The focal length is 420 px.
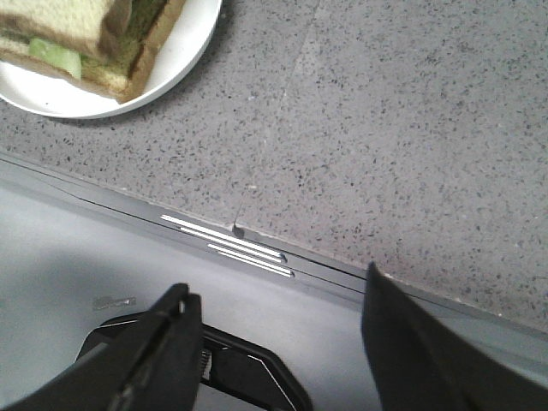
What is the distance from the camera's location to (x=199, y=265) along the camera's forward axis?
1.204m

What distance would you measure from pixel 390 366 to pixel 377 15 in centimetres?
25.5

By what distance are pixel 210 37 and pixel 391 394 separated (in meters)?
0.241

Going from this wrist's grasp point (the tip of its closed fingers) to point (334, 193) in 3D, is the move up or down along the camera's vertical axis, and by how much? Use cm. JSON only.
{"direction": "up", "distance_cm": 3.3}

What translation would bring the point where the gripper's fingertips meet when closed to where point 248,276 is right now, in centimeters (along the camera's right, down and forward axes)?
(-6.6, 19.5, 106.9)

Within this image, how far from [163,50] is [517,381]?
280 mm

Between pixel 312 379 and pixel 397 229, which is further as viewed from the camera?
pixel 312 379

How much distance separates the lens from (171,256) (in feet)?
3.991

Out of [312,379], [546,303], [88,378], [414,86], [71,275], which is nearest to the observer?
[88,378]

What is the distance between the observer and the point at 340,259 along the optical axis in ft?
0.808

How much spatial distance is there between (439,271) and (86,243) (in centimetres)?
119.6

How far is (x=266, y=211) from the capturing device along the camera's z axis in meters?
0.258

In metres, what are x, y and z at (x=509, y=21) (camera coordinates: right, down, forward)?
(0.155, -0.113, 0.277)

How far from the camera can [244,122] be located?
275 millimetres

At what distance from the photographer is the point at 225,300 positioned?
3.860 ft

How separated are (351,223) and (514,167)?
0.331ft

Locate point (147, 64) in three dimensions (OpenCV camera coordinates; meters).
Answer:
(-0.081, -0.086, 0.279)

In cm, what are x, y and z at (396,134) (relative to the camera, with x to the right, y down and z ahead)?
(7.8, -3.8, 26.3)

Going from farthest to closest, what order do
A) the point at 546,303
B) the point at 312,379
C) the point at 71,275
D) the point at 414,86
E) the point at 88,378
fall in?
the point at 71,275
the point at 312,379
the point at 414,86
the point at 546,303
the point at 88,378

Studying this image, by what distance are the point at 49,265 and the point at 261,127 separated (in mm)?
1186

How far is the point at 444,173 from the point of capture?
25.4 cm

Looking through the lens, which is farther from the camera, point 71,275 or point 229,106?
point 71,275

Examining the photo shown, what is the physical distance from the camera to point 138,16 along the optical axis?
276 millimetres

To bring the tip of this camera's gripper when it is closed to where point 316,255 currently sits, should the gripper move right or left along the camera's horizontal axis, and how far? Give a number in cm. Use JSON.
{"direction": "right", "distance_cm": 2.4}

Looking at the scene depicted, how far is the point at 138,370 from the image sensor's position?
0.241 feet

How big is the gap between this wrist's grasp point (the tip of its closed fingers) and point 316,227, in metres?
0.139
